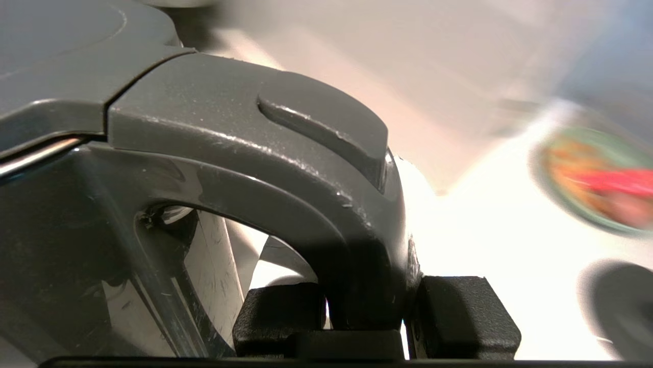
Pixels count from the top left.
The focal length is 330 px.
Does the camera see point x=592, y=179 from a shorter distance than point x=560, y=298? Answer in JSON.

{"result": false}

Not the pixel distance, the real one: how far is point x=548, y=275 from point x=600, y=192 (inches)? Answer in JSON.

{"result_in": 7.0}

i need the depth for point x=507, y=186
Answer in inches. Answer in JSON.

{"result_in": 19.1}

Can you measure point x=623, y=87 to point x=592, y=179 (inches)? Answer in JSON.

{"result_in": 5.3}

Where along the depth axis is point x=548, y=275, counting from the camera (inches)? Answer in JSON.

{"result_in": 16.1}

